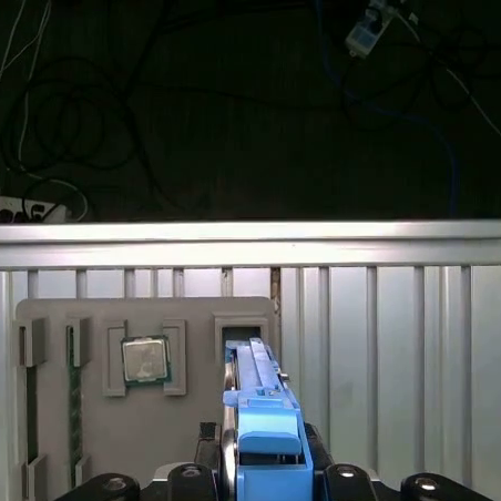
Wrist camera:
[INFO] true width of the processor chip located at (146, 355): 4 centimetres
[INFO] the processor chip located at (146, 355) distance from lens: 34 centimetres
